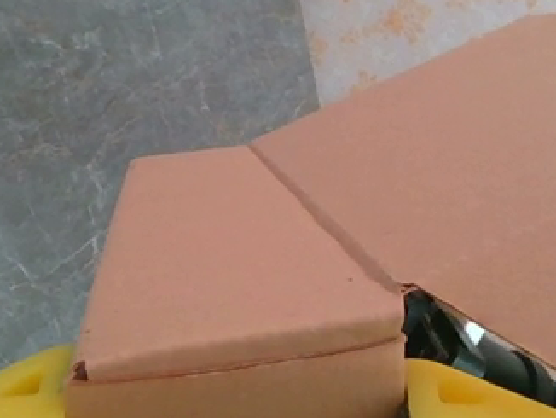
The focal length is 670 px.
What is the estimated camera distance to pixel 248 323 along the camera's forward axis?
0.265ft

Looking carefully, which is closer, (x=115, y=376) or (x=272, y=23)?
(x=115, y=376)

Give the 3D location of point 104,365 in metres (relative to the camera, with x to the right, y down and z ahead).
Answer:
(-0.019, 0.017, 0.075)

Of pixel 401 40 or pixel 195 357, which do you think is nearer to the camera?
pixel 195 357

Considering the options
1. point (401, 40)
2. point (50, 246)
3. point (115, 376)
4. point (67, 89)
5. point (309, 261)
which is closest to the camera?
point (115, 376)

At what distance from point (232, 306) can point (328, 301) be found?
12 mm

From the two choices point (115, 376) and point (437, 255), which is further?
point (437, 255)

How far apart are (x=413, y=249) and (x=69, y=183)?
1.010ft

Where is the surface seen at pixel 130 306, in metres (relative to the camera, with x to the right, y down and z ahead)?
(-0.019, 0.013, 0.088)

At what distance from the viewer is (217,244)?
10.8cm

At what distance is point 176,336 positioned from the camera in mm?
78

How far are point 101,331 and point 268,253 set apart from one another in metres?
0.030

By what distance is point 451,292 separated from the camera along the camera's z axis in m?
0.095

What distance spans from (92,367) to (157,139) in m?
0.394

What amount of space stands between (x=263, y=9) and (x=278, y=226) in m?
0.557

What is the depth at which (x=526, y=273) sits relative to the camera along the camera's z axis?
0.099 metres

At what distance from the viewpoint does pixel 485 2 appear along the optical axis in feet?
2.244

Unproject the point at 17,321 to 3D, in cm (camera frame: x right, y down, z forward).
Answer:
(-13.0, 5.6, 33.3)

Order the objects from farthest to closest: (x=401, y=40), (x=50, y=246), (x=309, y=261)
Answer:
(x=401, y=40) → (x=50, y=246) → (x=309, y=261)

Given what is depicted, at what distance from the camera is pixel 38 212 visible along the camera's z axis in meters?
0.356

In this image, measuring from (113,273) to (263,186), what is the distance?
0.047 m

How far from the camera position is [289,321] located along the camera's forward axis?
0.081 meters

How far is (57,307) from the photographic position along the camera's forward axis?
1.172ft
